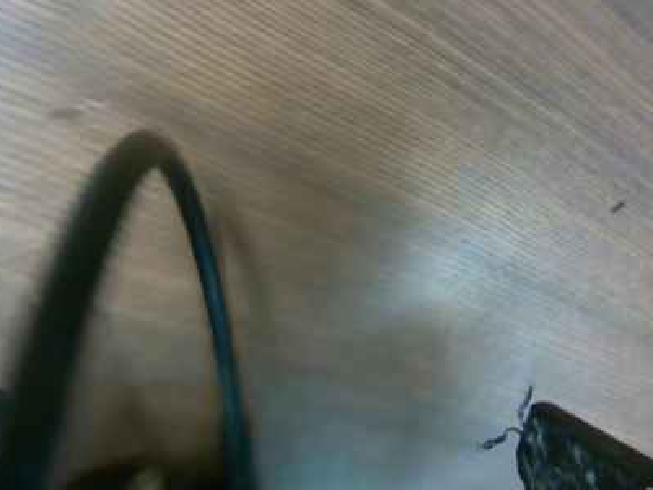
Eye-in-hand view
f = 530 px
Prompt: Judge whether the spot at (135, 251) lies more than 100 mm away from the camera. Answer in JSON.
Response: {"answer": true}

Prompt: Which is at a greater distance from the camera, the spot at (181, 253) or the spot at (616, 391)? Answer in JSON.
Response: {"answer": "spot at (616, 391)"}

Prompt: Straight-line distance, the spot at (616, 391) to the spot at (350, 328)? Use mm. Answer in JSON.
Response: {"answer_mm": 147}

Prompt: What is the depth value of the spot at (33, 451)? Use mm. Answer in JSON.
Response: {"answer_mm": 137}

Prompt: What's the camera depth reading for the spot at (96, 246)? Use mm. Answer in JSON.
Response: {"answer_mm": 133}

